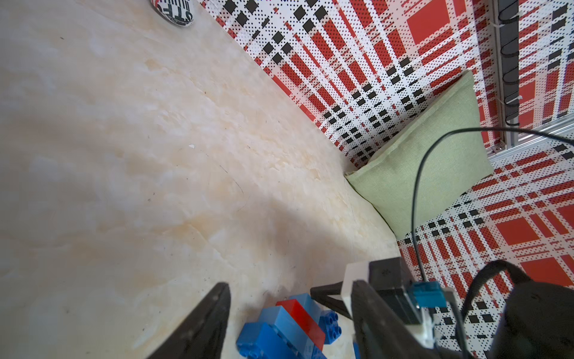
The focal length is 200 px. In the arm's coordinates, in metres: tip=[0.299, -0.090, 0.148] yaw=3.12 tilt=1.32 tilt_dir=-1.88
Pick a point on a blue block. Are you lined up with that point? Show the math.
Blue block: pixel (292, 326)
Spot straight below the gripper: (165, 323)
Gap right in the image ≈ 0.120 m
Gap up in the image ≈ 0.006 m
Image right, in the arm's axes = (cos(yaw), sin(yaw)) = (cos(3.12), sin(3.12)) = (-1.000, 0.022)
Image up, in the arm's axes = (-sin(yaw), cos(yaw)) = (-0.022, -1.000)
Move = gap right × image right + gap up × image up = 0.120 × (-1.000, 0.022) + 0.006 × (-0.022, -1.000) = (-0.120, -0.003) m
Target = tip + move = (0.299, -0.090) + (-0.120, -0.003) = (0.179, -0.093) m
Length of the move = √((-0.120)² + (-0.003)²) = 0.120 m
Lined up (within 0.02 m)? 0.120 ≥ 0.02, so no
